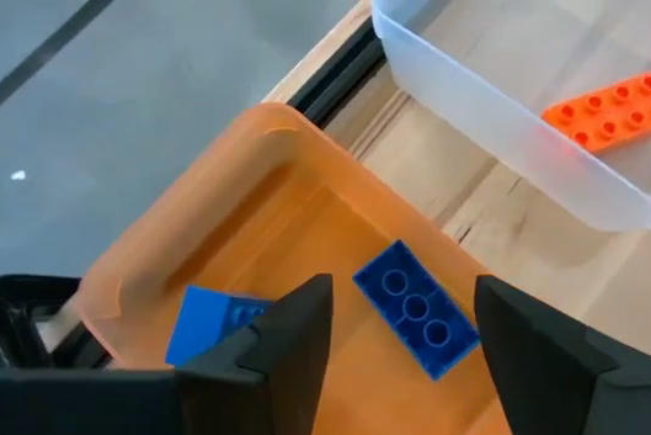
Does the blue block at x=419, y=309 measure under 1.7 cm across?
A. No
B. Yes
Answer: A. No
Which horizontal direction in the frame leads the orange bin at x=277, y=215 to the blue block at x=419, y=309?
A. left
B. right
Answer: B. right
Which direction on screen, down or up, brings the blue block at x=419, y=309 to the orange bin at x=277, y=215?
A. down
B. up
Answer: B. up
